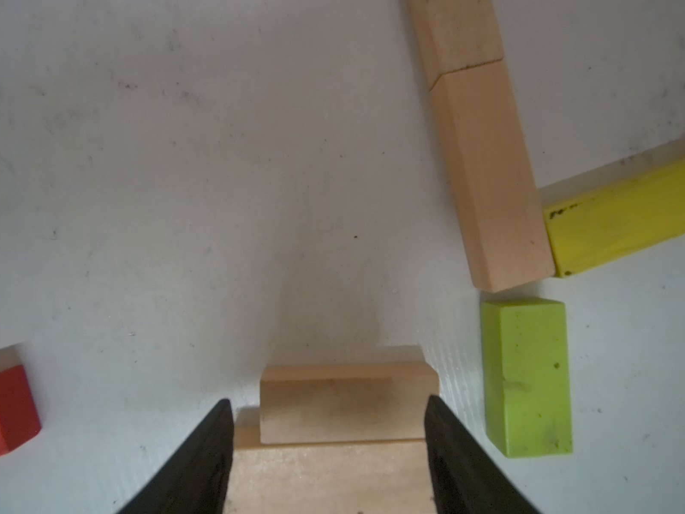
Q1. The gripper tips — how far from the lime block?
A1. 91 mm

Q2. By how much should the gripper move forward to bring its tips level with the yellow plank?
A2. 56 mm

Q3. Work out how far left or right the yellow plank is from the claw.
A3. 134 mm right

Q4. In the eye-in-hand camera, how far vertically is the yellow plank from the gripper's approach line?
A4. 46 mm up

